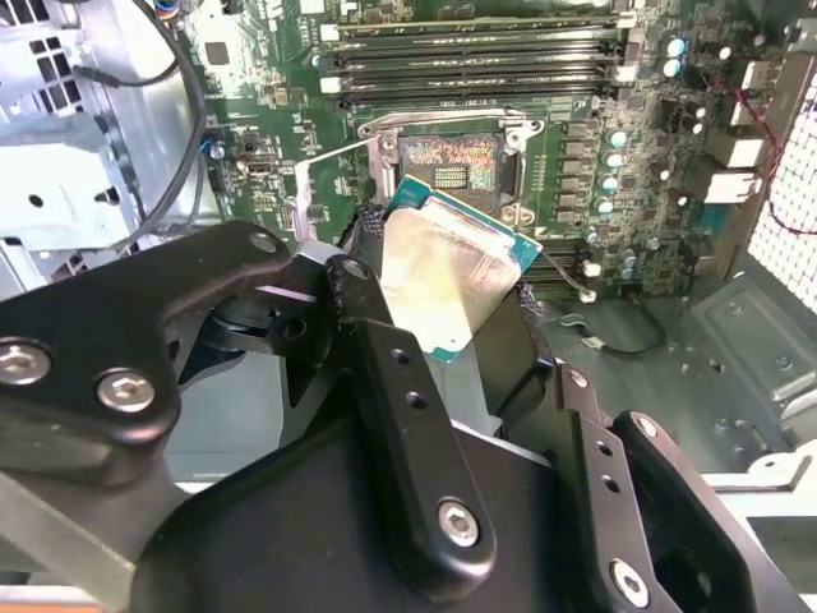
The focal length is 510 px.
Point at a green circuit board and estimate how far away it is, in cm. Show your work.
Location: (299, 73)
Edge pixels: (225, 148), (702, 148)
Size in the image = 702 - 225 = 477 px
Physical size ≈ 27.2 cm
Distance from the camera = focal length * physical size / size in the image = 510 * 27.2 / 477 = 29.1 cm
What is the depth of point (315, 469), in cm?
6.8
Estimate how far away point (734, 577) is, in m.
0.080
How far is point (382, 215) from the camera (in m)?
0.139
